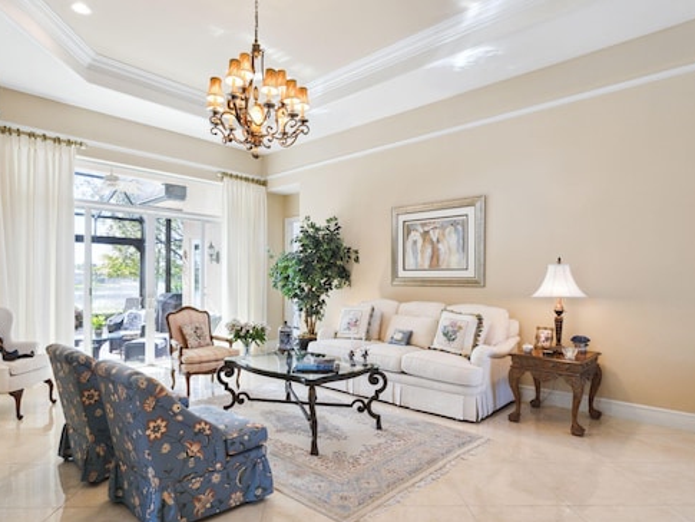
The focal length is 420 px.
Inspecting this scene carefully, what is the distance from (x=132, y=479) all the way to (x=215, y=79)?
3.00 m

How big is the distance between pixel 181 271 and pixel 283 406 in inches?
129

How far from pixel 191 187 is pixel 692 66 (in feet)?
20.7

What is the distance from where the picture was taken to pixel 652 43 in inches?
158

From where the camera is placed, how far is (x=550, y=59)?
14.6 ft

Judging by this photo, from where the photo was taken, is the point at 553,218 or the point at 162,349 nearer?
the point at 553,218

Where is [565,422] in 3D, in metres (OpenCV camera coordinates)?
(2.04, 1.52, 4.05)

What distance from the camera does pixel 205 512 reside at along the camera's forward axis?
2.27m

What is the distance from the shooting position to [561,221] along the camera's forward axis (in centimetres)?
453

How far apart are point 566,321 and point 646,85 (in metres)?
2.33

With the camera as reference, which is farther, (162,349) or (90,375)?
(162,349)

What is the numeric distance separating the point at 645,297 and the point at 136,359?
6.36 metres

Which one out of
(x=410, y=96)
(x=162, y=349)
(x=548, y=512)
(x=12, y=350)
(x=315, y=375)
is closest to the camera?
(x=548, y=512)

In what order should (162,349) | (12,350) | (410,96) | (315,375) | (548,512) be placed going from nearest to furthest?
(548,512), (315,375), (12,350), (410,96), (162,349)

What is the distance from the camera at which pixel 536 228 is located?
469 centimetres

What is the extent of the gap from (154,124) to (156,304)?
8.73 feet

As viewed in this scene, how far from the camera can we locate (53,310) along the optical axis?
4.99m

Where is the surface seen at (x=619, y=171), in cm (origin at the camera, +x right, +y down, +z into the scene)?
(258, -85, 419)

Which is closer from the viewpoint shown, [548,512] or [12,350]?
[548,512]

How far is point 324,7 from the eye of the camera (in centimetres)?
389

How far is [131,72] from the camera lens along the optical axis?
4977 mm

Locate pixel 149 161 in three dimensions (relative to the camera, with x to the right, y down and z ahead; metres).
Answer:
(-2.95, -1.48, 6.19)

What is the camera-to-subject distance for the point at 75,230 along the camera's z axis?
5.44m
